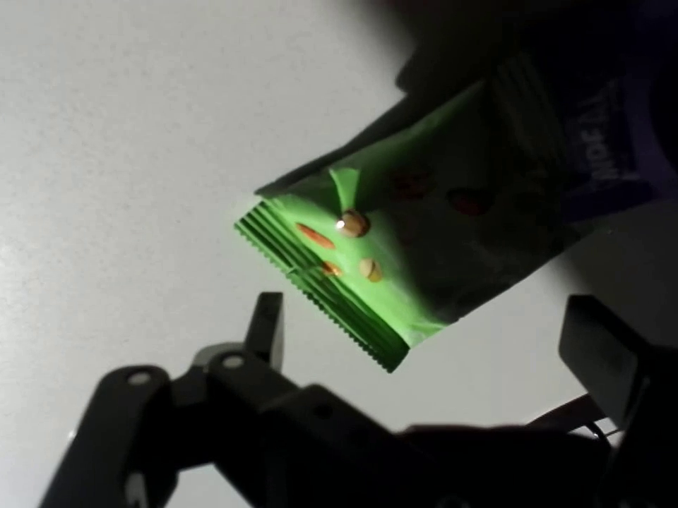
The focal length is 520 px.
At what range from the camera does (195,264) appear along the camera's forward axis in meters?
0.191

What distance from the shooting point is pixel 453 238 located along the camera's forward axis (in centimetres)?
16.5

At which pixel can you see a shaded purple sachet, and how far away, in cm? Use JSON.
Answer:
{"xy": [607, 142], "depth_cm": 14.7}

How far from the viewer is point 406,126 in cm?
16.0

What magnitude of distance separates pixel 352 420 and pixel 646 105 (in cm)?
11.1

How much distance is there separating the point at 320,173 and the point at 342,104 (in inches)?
0.91

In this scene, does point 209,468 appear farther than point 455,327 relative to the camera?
Yes

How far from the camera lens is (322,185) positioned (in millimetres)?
162

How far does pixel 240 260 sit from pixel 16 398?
13.8 centimetres

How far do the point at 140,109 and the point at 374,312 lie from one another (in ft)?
0.354

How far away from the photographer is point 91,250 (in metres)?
0.179

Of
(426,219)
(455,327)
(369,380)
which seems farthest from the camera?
(369,380)

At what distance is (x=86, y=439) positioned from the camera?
88 mm

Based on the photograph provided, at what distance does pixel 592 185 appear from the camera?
0.523ft

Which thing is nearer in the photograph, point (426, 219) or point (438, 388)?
point (426, 219)

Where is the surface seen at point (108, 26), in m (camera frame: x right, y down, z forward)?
(-0.058, -0.057, 0.129)

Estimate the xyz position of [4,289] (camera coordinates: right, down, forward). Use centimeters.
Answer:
(-12.3, 1.3, 18.7)

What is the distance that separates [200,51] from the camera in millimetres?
136
